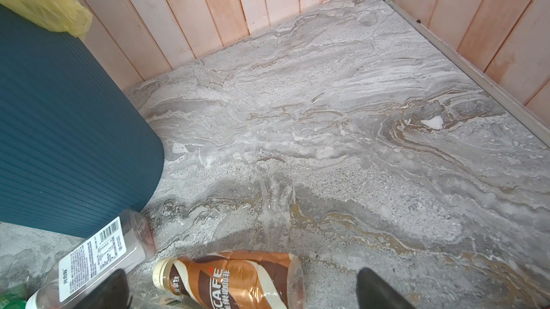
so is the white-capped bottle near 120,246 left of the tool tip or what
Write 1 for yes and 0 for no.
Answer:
1
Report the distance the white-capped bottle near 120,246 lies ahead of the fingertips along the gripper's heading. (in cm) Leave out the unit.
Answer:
14.1
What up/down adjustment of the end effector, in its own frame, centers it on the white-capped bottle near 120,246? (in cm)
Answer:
13.7 down
